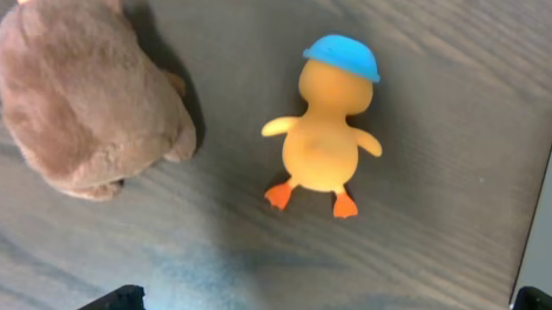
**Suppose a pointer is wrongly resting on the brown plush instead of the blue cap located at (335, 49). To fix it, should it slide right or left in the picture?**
right

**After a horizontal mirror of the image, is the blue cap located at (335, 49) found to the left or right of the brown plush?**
left

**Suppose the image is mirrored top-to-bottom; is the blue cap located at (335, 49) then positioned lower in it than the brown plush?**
yes

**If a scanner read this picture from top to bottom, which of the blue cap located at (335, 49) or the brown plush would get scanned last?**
the brown plush

